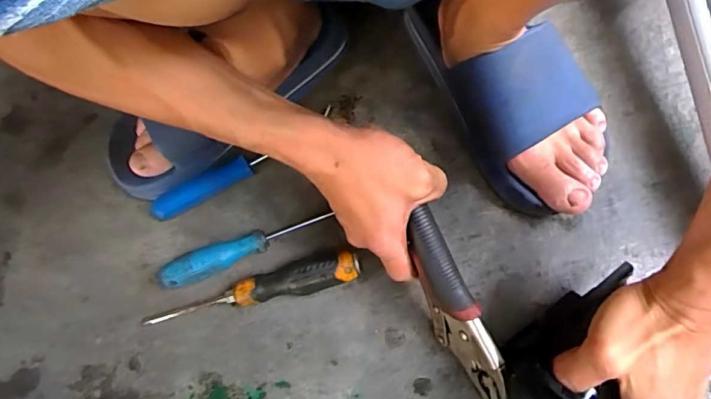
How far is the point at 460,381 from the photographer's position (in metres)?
0.39

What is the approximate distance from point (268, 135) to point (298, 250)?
0.17 metres

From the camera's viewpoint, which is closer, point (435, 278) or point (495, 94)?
point (435, 278)

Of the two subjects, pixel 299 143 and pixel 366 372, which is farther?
pixel 366 372

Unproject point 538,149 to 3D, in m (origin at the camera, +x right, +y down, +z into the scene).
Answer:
(0.159, -0.043, 0.408)

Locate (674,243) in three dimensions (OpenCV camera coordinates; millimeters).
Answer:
(282, 39, 414)

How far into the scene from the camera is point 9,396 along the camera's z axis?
0.42 meters

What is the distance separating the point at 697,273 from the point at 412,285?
215 mm

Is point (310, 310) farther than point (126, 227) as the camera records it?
No

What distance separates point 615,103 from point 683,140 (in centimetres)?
7.0

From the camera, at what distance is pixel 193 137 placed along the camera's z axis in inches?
18.56

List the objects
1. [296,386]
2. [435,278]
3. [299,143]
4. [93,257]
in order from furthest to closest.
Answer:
[93,257]
[296,386]
[435,278]
[299,143]

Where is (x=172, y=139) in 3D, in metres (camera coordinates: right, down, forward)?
(-0.175, -0.058, 0.454)

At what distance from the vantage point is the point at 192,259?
1.388 ft

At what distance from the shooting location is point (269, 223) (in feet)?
1.51

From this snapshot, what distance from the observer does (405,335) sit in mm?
407

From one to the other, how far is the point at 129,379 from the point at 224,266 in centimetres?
12.6

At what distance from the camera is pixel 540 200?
0.41 meters

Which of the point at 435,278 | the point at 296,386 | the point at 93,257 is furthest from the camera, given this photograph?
the point at 93,257

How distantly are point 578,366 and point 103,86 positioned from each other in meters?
0.34

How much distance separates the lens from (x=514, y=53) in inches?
15.56

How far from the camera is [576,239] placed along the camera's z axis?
0.42 metres

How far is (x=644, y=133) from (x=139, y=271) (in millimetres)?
506
